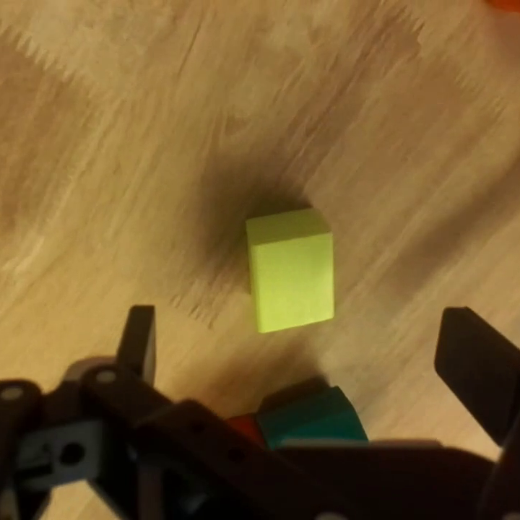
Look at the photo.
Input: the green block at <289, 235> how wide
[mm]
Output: 29 mm
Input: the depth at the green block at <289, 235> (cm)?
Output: 18.0 cm
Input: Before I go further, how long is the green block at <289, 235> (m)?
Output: 0.042 m
